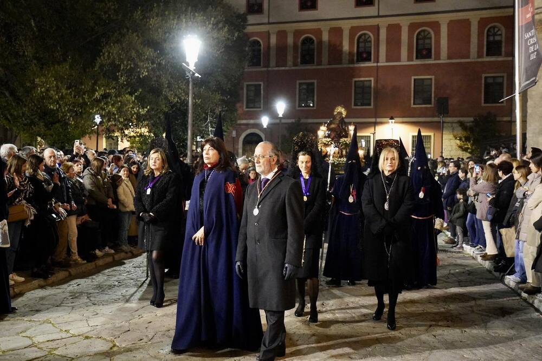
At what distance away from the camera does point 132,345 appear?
198 inches

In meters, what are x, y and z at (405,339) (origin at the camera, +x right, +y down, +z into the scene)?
(1.39, 1.65, 5.33)

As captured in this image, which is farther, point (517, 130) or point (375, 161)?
point (517, 130)

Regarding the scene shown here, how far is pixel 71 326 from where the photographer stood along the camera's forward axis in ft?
18.5

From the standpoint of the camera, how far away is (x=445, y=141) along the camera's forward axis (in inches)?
1395

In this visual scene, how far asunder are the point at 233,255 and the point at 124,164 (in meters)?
6.59

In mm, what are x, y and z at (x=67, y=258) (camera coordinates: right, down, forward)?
(-3344, 1282, 8461)

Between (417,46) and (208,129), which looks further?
(417,46)

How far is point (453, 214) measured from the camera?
39.5 feet

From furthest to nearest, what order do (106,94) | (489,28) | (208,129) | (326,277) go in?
(489,28)
(208,129)
(106,94)
(326,277)

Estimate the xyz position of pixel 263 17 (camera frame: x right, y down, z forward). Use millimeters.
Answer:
(-542, -12129, 38156)

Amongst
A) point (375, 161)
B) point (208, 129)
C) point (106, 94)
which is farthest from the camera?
point (208, 129)

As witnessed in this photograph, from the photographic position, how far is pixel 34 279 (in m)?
7.46

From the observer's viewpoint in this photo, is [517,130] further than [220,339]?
Yes

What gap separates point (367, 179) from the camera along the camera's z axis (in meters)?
6.00

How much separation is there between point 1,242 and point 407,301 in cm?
512

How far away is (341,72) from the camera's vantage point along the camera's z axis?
1478 inches

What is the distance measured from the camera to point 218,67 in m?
25.2

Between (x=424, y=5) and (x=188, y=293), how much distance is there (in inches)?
1389

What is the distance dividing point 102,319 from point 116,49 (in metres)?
13.6

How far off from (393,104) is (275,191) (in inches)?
1334

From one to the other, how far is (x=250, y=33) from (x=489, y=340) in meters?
35.8

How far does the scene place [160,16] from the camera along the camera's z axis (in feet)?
63.5
